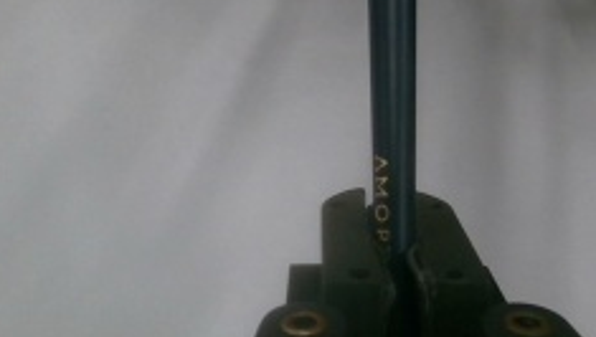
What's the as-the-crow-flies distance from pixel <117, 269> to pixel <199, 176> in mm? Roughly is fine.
43 mm

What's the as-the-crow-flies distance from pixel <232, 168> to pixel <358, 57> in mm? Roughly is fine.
86 mm

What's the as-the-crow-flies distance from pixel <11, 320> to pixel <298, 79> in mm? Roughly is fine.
137 mm

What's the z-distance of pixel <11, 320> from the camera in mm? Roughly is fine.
154 mm

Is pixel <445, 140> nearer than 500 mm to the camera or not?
yes

